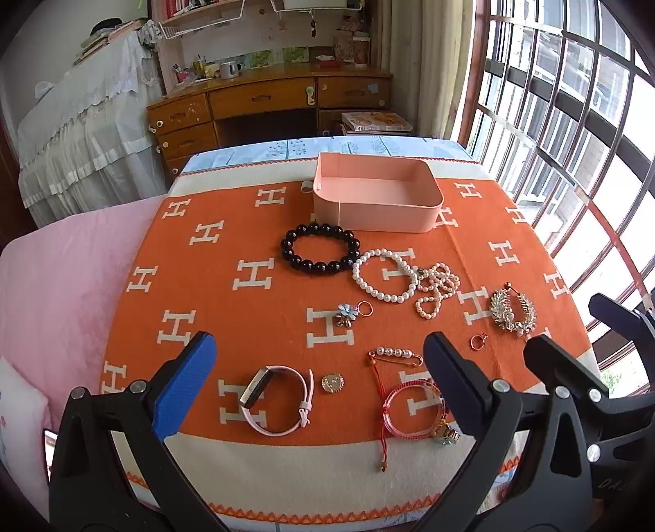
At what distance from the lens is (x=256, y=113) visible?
1008 mm

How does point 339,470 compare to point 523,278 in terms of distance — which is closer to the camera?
point 339,470

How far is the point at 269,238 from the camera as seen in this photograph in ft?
1.080

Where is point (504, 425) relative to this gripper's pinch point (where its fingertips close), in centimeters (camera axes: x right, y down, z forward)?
(5.1, 1.2, -8.7)

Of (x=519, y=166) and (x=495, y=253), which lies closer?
(x=495, y=253)

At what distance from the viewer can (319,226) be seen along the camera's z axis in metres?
0.325

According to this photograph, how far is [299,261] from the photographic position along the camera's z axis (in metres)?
0.291

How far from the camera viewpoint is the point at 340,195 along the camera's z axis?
14.85 inches

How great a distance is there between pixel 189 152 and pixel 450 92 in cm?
121.3

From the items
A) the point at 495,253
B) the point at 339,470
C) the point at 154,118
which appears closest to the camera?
the point at 339,470

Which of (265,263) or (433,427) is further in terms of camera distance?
(265,263)

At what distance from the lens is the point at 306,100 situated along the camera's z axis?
976mm

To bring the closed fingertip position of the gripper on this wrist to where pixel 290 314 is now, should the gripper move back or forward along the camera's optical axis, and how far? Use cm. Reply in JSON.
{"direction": "forward", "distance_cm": 12.7}

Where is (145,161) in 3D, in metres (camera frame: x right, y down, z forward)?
(-0.962, -0.530, 1.058)

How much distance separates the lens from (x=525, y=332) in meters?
0.219

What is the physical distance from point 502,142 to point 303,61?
49.70 inches

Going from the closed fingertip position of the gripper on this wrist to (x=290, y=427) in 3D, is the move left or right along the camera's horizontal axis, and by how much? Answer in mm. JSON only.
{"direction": "left", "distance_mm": 27}

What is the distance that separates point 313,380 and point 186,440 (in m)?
0.144

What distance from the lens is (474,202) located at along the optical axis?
1.217 ft

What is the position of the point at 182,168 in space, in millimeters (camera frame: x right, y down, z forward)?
(-758, -489, 1168)

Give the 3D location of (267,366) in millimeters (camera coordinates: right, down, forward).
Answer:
(-47, 96, 204)

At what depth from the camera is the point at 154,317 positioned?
0.255m

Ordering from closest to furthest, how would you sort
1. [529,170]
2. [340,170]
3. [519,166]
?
[340,170]
[529,170]
[519,166]

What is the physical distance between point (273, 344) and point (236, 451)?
116 mm

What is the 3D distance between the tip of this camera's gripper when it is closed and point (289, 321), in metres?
0.130

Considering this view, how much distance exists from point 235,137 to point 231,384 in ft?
4.223

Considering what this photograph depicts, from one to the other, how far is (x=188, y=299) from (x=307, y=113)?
1118 millimetres
